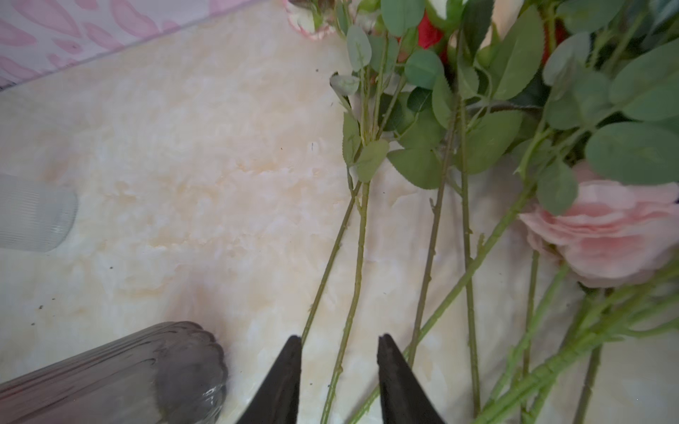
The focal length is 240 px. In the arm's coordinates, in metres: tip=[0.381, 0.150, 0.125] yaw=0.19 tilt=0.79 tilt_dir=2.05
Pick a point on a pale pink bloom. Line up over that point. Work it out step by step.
Pale pink bloom: pixel (614, 236)
Where the gripper would land: (372, 316)
Error right in the image ≈ 0.137 m
Error up in the image ≈ 0.046 m
Image right, in the arm's axes = (cos(yaw), sin(yaw)) = (cos(0.19), sin(0.19)) = (0.982, 0.189)
Image up, in the arm's axes = (-sin(yaw), cos(yaw)) = (-0.189, 0.982)
Move = error right · image right + error up · image up = 0.137 · (0.982, 0.189) + 0.046 · (-0.189, 0.982) = (0.126, 0.071) m
Target = tip + move = (0.381, 0.150) + (0.126, 0.071) = (0.507, 0.221) m
Length of the move = √(0.126² + 0.071²) = 0.145 m
Lined up to begin with (within 0.02 m)? 0.145 ≥ 0.02, so no
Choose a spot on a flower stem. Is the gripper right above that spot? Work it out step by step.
Flower stem: pixel (366, 186)
Where the gripper would land: (372, 316)
Error right in the image ≈ 0.003 m
Error up in the image ≈ 0.099 m
Image right, in the arm's axes = (cos(yaw), sin(yaw)) = (cos(0.19), sin(0.19)) = (0.982, 0.189)
Image up, in the arm's axes = (-sin(yaw), cos(yaw)) = (-0.189, 0.982)
Move = error right · image right + error up · image up = 0.003 · (0.982, 0.189) + 0.099 · (-0.189, 0.982) = (-0.016, 0.098) m
Target = tip + move = (0.381, 0.150) + (-0.016, 0.098) = (0.365, 0.248) m
Length of the move = √((-0.016)² + 0.098²) = 0.099 m
Lined up (within 0.02 m)? 0.099 ≥ 0.02, so no
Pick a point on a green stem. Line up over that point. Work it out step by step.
Green stem: pixel (451, 134)
Where the gripper would land: (372, 316)
Error right in the image ≈ 0.073 m
Error up in the image ≈ 0.130 m
Image right, in the arm's axes = (cos(yaw), sin(yaw)) = (cos(0.19), sin(0.19)) = (0.982, 0.189)
Image up, in the arm's axes = (-sin(yaw), cos(yaw)) = (-0.189, 0.982)
Move = error right · image right + error up · image up = 0.073 · (0.982, 0.189) + 0.130 · (-0.189, 0.982) = (0.047, 0.141) m
Target = tip + move = (0.381, 0.150) + (0.047, 0.141) = (0.428, 0.291) m
Length of the move = √(0.047² + 0.141²) = 0.149 m
Lined up to begin with (within 0.02 m)? 0.149 ≥ 0.02, so no
